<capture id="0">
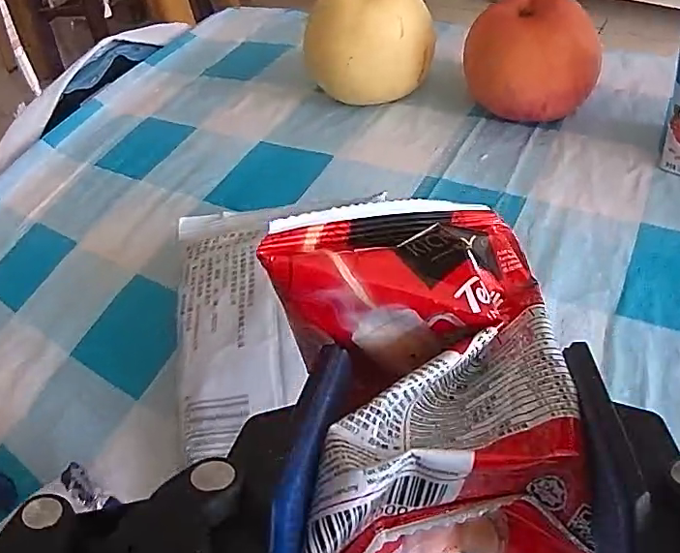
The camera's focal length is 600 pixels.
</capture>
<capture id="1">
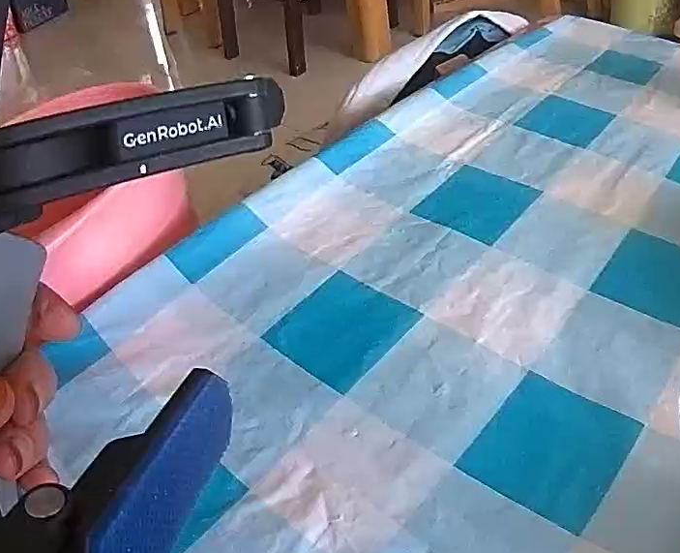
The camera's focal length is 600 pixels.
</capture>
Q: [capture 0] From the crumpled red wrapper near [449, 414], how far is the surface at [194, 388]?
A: The crumpled red wrapper near [449, 414] and the surface at [194, 388] sit about 14.0 cm from each other.
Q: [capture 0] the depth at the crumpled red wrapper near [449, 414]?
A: The crumpled red wrapper near [449, 414] is at a depth of 9.3 cm.
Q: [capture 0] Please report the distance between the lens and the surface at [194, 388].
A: The camera is separated from the surface at [194, 388] by 21.3 cm.
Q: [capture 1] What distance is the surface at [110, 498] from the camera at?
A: From where the picture was taken, the surface at [110, 498] is about 7.9 cm away.
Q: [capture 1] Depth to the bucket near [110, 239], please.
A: By my estimate, the bucket near [110, 239] is 31.5 cm from the camera.
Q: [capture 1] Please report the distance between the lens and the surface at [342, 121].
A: From the lens, the surface at [342, 121] is about 45.2 cm away.
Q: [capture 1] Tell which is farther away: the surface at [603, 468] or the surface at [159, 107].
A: From the camera's viewpoint, the farther of the surface at [603, 468] and the surface at [159, 107] is the surface at [603, 468].
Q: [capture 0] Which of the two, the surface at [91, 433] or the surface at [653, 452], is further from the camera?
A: Between the surface at [91, 433] and the surface at [653, 452], the object deeper in the scene is the surface at [91, 433].
